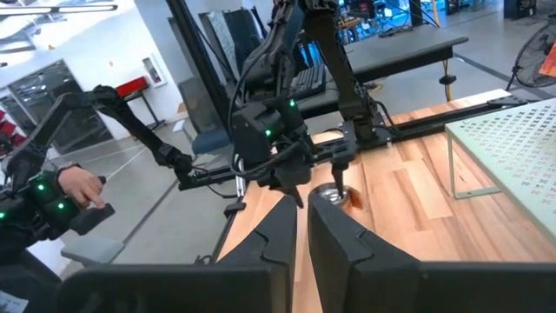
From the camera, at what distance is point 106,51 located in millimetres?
4506

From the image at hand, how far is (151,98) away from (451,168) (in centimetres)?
502.5

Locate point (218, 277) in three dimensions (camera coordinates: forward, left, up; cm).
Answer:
(3.5, 0.7, -1.5)

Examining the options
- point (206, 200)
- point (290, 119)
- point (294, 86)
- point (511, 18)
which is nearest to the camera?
point (290, 119)

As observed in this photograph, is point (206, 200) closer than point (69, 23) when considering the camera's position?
Yes

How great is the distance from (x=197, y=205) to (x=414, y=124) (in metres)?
2.08

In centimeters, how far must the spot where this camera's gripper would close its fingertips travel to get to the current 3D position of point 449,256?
42.9

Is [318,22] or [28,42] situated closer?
[318,22]

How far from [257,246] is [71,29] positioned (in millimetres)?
5771

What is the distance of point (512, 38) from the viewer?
3454 mm

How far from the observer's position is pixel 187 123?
111.23 inches

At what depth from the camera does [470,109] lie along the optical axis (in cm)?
74.3

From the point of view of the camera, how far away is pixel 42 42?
174.01 inches

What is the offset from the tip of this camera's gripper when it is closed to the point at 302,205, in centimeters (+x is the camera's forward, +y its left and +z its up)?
(43.1, -4.1, -6.9)

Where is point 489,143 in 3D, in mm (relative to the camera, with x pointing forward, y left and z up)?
(389, -298, 24)

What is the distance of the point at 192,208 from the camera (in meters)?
2.46

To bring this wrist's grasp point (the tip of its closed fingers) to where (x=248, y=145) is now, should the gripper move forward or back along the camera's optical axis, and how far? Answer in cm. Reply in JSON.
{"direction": "forward", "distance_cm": 29.2}

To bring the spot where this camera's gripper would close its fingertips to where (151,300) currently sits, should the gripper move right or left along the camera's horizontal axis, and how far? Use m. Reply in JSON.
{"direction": "left", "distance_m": 0.027}

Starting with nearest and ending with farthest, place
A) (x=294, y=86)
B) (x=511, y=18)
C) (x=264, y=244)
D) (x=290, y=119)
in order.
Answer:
(x=264, y=244), (x=290, y=119), (x=294, y=86), (x=511, y=18)

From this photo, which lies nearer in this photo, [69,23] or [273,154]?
[273,154]

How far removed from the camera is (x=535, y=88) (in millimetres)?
2322

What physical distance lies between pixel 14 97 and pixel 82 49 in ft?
4.30

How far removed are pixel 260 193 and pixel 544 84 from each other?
109.32 inches

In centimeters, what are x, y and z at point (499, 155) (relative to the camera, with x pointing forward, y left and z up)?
(36.0, -28.8, 0.6)

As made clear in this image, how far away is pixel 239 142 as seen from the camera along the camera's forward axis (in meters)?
0.41

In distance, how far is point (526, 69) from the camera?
2278mm

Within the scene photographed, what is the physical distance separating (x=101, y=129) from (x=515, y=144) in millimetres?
5561
